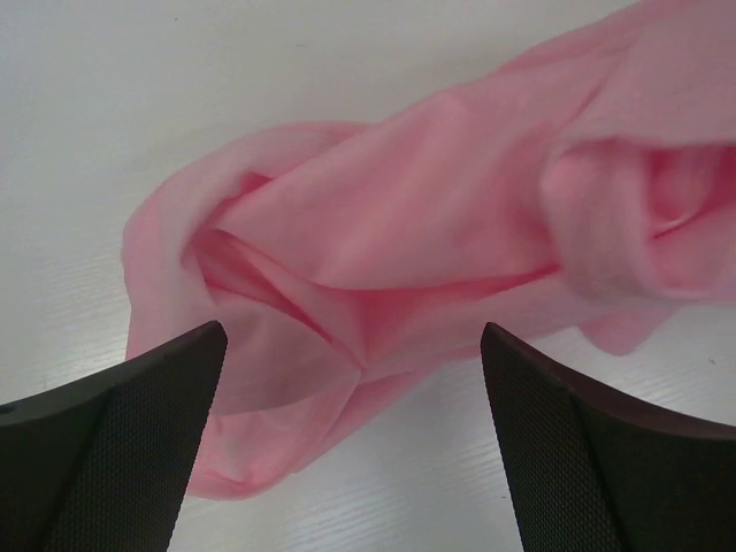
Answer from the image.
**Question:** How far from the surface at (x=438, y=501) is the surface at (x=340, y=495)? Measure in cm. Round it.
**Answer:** I get 6 cm.

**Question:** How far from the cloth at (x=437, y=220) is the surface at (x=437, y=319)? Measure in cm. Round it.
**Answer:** I get 6 cm.

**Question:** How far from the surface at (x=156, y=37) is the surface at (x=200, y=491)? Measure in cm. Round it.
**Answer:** I get 27 cm.

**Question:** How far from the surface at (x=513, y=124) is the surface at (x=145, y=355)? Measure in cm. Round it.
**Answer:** I get 19 cm.

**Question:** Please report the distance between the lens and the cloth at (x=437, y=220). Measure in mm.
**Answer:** It's about 210 mm away.

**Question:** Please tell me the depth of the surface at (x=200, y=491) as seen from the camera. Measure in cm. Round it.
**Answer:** That's 24 cm.

